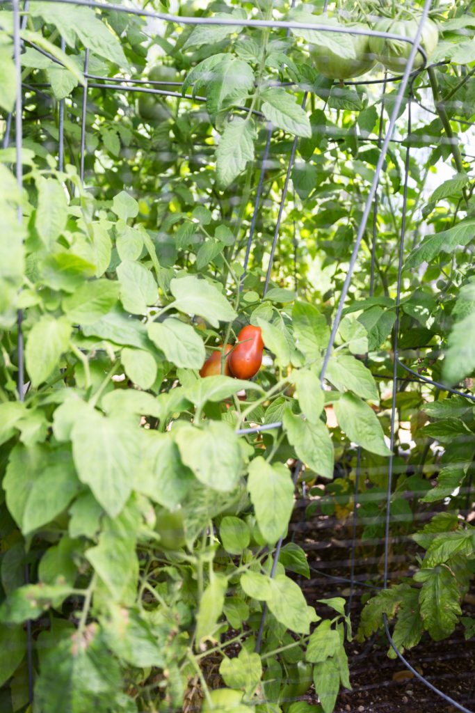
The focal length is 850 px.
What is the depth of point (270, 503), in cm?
63.5
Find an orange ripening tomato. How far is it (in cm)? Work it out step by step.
Location: (247, 353)
Edges: (240, 378), (254, 326)
Apparent size = √((254 - 240)² + (378 - 326)²) = 54 px
Actual size ≈ 5.6 cm
Depth = focal length × actual size / apparent size = 850 × 5.6 / 54 = 88.1 cm
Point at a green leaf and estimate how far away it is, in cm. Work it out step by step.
Location: (107, 457)
Edges: (97, 411), (114, 515)
Apparent size = √((114 - 97)² + (515 - 411)²) = 105 px
Actual size ≈ 7.1 cm
Depth = focal length × actual size / apparent size = 850 × 7.1 / 105 = 57.5 cm
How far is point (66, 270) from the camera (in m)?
0.628
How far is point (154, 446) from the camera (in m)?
0.618
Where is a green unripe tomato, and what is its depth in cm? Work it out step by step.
Location: (402, 48)
Edges: (372, 51), (438, 33)
Apparent size = √((438 - 372)² + (51 - 33)²) = 68 px
Actual size ≈ 6.7 cm
Depth = focal length × actual size / apparent size = 850 × 6.7 / 68 = 83.8 cm
